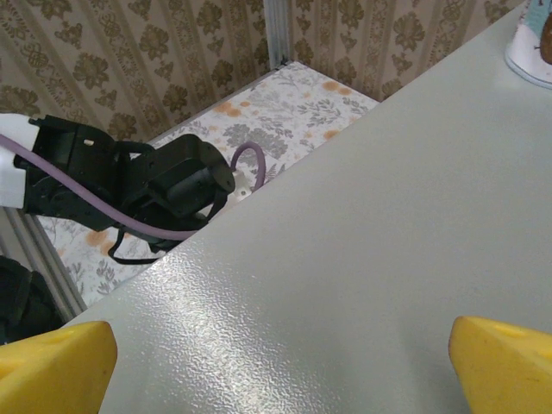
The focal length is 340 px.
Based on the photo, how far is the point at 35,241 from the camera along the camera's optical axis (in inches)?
23.88

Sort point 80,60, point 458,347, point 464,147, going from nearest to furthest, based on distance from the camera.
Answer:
1. point 458,347
2. point 464,147
3. point 80,60

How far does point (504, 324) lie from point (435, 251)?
0.214ft

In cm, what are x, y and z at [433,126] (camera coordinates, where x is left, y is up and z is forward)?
(-9.0, 4.7, 19.5)

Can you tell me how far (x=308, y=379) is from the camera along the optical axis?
121 millimetres

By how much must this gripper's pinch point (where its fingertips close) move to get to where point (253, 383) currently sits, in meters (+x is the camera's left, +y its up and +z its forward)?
(0.010, -0.028, 0.028)

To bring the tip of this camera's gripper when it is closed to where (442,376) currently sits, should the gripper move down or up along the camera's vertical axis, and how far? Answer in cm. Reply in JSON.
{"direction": "down", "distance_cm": 2.4}

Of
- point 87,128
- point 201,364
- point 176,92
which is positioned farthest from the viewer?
point 176,92

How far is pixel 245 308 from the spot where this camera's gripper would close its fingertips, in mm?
48

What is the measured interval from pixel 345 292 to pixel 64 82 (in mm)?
707

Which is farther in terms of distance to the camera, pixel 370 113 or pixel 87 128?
pixel 87 128

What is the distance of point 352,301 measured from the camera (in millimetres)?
137

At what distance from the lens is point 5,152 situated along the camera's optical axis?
243 mm

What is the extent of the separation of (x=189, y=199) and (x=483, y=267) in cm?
24.3

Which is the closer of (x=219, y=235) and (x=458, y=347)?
(x=458, y=347)

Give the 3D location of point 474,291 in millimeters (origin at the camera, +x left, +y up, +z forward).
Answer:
(-79, -34, 135)

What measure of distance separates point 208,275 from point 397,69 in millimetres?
697

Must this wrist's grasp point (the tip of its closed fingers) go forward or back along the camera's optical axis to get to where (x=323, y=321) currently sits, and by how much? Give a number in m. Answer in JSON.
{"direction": "forward", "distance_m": 0.040}

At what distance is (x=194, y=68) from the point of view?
2.628 ft

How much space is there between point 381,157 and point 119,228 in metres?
0.250

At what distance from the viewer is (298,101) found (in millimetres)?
788

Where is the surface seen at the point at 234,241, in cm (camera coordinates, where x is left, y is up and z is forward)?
(2.1, -1.7, 15.9)

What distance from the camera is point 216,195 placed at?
1.035 feet

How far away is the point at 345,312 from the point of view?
0.134 meters

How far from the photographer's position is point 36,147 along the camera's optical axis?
26.6 cm

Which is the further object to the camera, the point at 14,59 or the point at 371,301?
the point at 14,59
